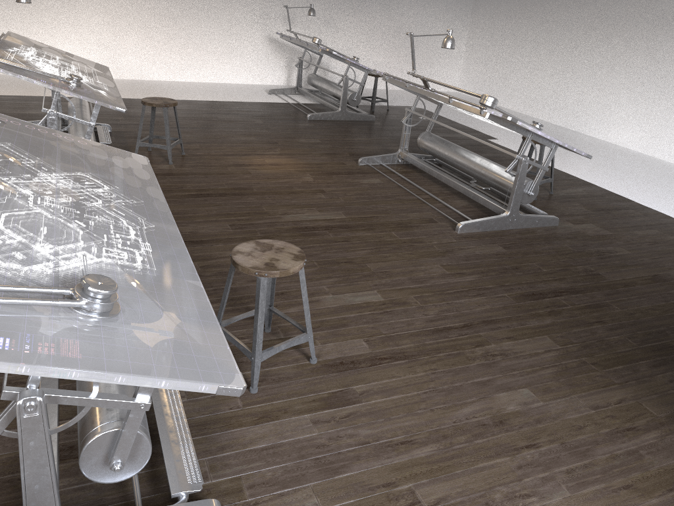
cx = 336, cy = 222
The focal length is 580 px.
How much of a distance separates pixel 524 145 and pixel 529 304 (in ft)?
4.79

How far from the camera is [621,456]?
2278 mm

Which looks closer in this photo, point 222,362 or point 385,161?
point 222,362

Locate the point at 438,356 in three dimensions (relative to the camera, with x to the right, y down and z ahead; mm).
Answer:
(484, 642, 2791)

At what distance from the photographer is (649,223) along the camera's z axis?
16.5 ft

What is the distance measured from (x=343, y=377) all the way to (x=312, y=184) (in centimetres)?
272

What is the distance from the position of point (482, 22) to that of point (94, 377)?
10.6 m

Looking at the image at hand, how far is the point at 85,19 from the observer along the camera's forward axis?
27.7 ft

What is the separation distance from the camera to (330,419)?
7.56 ft

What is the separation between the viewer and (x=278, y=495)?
1.94 metres

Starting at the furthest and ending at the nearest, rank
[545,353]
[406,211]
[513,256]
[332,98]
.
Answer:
[332,98]
[406,211]
[513,256]
[545,353]

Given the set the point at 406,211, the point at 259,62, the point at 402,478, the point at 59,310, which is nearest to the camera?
the point at 59,310

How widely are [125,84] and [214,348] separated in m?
7.88

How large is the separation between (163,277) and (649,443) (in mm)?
2028

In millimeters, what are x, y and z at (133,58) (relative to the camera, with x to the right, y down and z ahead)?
(-3096, -2491, 8886)

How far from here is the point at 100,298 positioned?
1.50m

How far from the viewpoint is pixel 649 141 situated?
25.2 ft

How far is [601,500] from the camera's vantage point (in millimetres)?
2061

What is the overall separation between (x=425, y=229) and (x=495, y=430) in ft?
7.02

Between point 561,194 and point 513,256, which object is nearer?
point 513,256

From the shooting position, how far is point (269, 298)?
2752 millimetres

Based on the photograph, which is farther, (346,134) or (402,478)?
(346,134)

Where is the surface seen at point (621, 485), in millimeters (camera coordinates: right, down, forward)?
(1044, 962, 2137)
